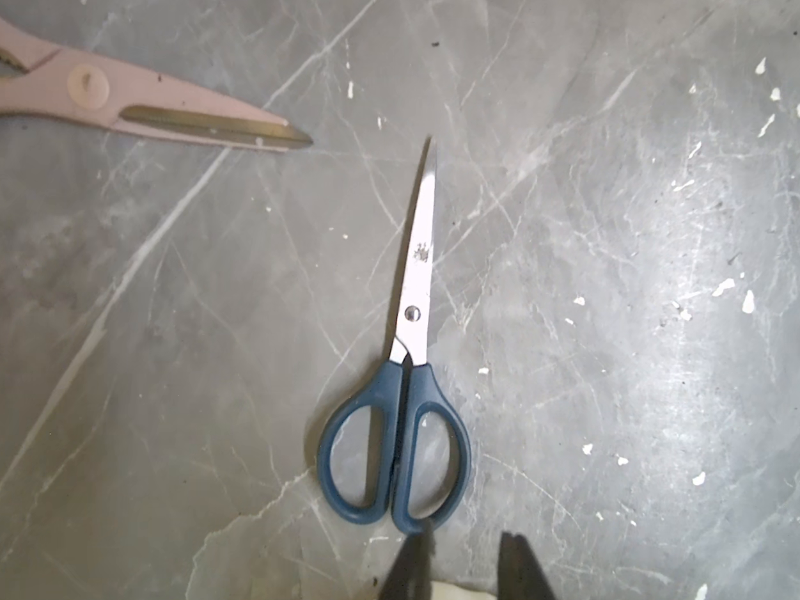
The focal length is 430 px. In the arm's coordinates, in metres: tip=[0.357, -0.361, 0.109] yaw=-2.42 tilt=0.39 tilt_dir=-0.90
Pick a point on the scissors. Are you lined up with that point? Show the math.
Scissors: at (401, 393)
Spot straight below the gripper: (455, 416)
Offset right in the picture ≈ -0.023 m
Offset up in the picture ≈ 0.010 m
Picture right, in the arm's axes = (cos(yaw), sin(yaw)) = (cos(-2.42), sin(-2.42)) = (-0.751, -0.661)
Picture up, in the arm's axes = (-sin(yaw), cos(yaw)) = (0.661, -0.751)
Move = offset right × picture right + offset up × picture up = -0.023 × (-0.751, -0.661) + 0.010 × (0.661, -0.751) = (0.024, 0.008) m
Target = tip + move = (0.357, -0.361) + (0.024, 0.008) = (0.381, -0.353) m
Length of the move = √(0.024² + 0.008²) = 0.025 m
Lined up (within 0.02 m)? 0.025 ≥ 0.02, so no
